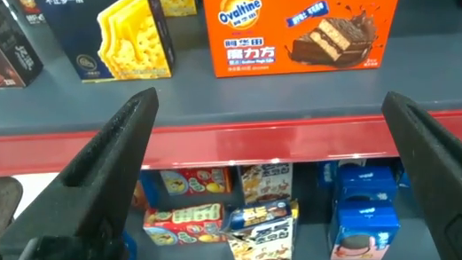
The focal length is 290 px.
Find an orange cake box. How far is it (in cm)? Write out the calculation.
Pixel: (299, 15)
Edges: (206, 23), (394, 11)
Apparent span = √((394 - 206)² + (23 - 11)²) = 188 px
True span ≈ 16.8 cm
Distance from the camera = focal length · true span / apparent span = 290 · 16.8 / 188 = 25.9 cm
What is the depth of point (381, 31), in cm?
27.0
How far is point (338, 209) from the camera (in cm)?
49.4
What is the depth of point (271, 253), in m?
0.506
